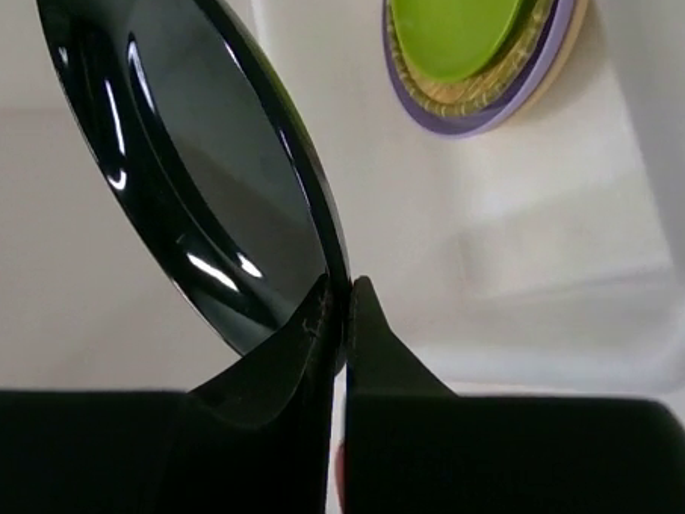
**Question:** What distance separates the spot at pixel (263, 212) from the camera?
a. 6.9 inches b. 11.1 inches c. 17.8 inches d. 4.3 inches
**Answer:** a

**Question:** Roughly how far is the spot at pixel (392, 263) from the spot at pixel (49, 263) in the actual scene?
a. 49.5 inches b. 20.9 inches c. 32.1 inches
**Answer:** b

**Question:** Verify: the spot at pixel (154, 167) has smaller depth from the camera than the spot at pixel (543, 294).
a. Yes b. No
**Answer:** a

